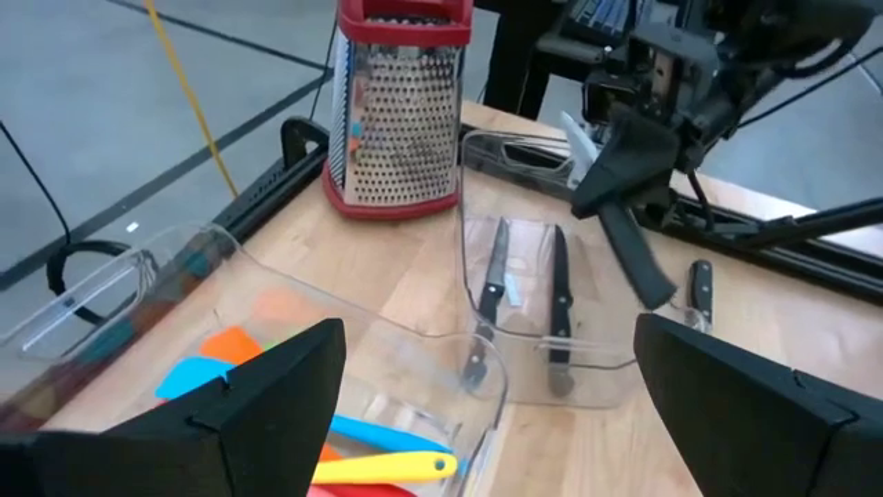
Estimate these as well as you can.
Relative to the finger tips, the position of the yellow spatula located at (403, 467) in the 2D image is lower.
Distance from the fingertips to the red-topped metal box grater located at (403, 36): 33.2 cm.
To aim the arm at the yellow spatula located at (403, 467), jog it 3.6 cm left and 15.9 cm down.
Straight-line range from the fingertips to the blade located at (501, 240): 39.0 cm.
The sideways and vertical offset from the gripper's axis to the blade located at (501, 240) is 5.1 cm right and 10.1 cm down.
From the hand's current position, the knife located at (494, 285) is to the right.
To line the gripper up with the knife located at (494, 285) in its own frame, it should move 3.7 cm right and 12.5 cm down.
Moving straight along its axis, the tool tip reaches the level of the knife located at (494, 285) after 30.8 cm.
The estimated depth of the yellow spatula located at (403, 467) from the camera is 27.0 cm.
